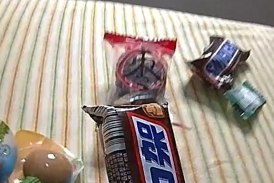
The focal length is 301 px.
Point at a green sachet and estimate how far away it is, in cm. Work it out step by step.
Position in the image: (245, 98)
Endpoints: (231, 87), (257, 113)
Size in pixels = √((257 − 231)² + (113 − 87)²) = 37 px
Real size ≈ 2.9 cm
Distance from the camera = focal length × real size / size in pixels = 301 × 2.9 / 37 = 23.6 cm
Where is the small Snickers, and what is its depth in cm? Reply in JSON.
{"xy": [220, 61], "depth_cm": 23.5}
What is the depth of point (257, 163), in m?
0.20
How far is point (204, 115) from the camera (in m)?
0.21
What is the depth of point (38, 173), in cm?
13.7
